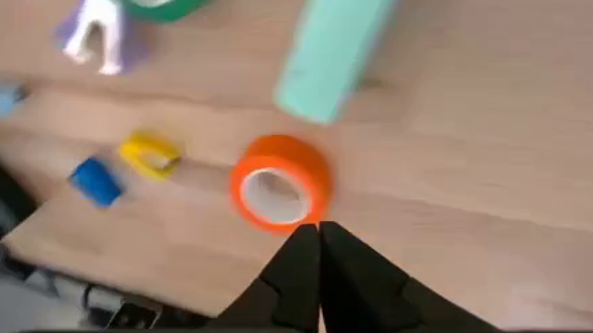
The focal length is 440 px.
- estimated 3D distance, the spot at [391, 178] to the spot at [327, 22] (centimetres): 12.3
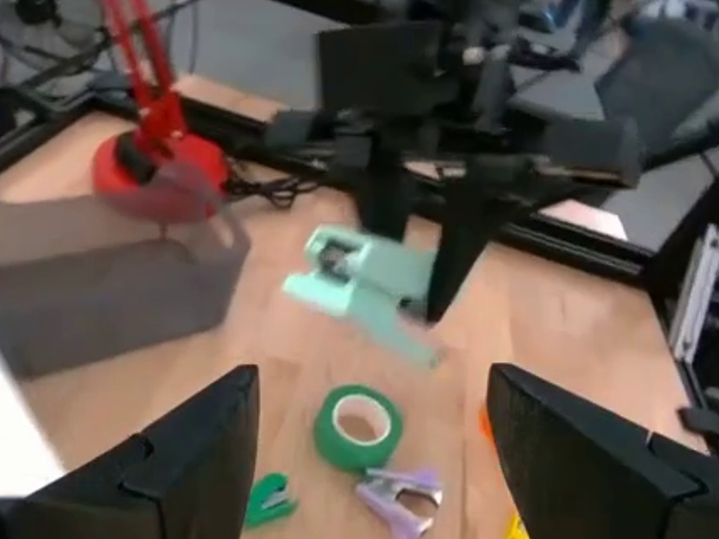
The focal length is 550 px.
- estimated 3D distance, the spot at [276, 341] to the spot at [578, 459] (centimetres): 39.5
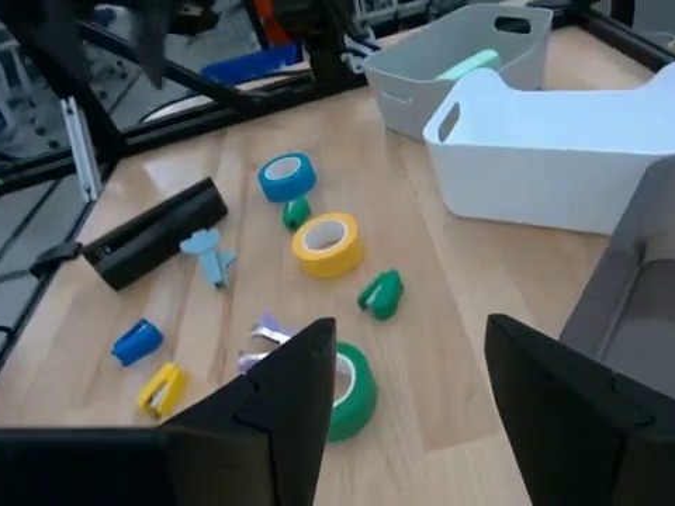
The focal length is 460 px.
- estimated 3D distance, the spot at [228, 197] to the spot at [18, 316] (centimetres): 25.2
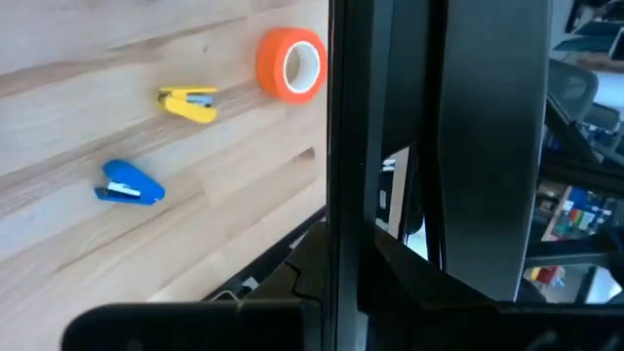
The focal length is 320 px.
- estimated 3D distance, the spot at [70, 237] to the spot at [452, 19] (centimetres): 24.6
